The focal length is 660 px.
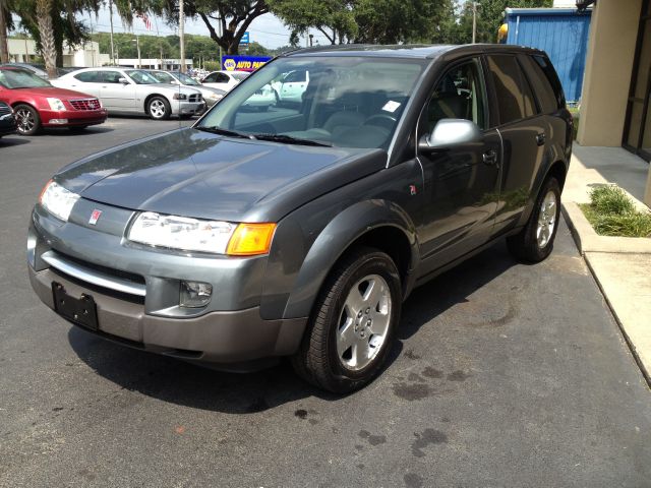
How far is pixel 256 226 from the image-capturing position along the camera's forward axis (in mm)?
2908

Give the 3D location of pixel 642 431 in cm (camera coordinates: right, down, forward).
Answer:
(157, 93, 326)

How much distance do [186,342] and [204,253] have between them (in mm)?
409

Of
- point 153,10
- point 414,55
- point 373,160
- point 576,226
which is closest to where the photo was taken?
point 373,160

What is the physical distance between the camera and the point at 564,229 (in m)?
7.20

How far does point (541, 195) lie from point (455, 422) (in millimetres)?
2852

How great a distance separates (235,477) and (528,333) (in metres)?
2.38

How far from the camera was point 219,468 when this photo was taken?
2896 millimetres

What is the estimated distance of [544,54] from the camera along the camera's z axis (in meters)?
5.89

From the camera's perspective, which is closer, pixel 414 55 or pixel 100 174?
pixel 100 174

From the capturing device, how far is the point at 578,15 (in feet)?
73.2

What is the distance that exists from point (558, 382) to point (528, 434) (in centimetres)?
64

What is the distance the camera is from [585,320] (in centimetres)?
466

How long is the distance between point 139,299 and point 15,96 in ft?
43.5

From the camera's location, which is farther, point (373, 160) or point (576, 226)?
point (576, 226)

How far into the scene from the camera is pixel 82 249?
3131mm

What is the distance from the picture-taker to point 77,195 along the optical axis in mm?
3357

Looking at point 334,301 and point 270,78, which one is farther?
point 270,78

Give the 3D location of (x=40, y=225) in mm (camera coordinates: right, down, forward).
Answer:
(-1517, -100, 3488)

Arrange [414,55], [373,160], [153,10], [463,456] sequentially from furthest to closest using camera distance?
1. [153,10]
2. [414,55]
3. [373,160]
4. [463,456]

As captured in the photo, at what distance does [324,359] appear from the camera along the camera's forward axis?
10.7 ft

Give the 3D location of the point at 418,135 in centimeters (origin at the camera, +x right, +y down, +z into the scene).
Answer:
(55, -64, 388)

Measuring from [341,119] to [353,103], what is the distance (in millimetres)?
147
